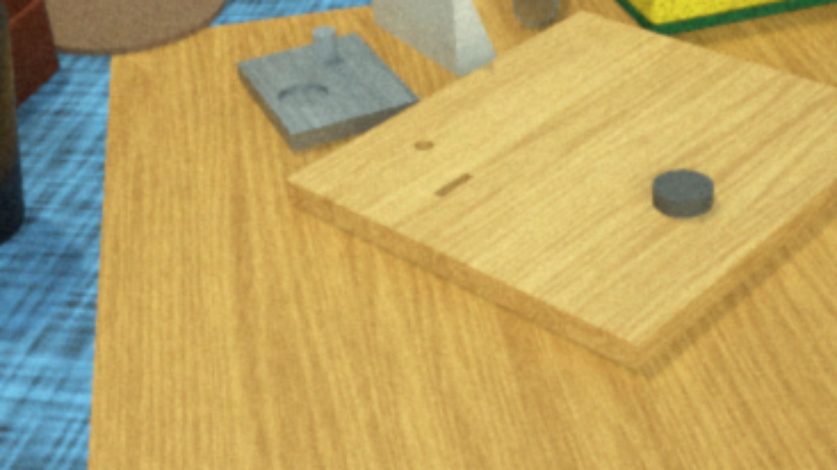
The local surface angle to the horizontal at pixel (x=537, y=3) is 90°.
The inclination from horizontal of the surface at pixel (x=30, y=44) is 90°.
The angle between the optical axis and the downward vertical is 56°.
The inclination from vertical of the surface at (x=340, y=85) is 89°.
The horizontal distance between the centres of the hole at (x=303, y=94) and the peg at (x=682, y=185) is 7.1 inches.
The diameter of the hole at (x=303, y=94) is 0.9 inches.
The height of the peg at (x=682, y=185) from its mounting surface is 0.3 inches.
